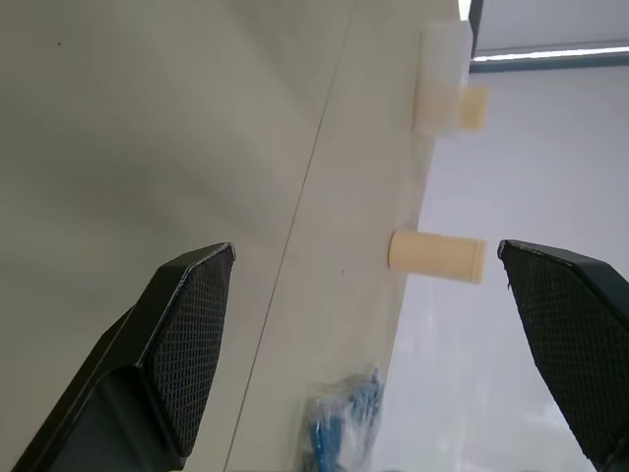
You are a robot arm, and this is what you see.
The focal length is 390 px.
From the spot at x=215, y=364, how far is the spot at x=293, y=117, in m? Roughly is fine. 0.15 metres
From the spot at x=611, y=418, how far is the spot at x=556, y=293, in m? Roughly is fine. 0.02 metres
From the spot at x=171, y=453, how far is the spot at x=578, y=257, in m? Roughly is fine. 0.09 metres
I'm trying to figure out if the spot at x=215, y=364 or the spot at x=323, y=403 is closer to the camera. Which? the spot at x=215, y=364
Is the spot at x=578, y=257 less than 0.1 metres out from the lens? yes
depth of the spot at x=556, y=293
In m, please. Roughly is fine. 0.08 metres
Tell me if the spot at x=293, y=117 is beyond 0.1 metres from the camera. yes
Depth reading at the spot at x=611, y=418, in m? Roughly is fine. 0.06 metres
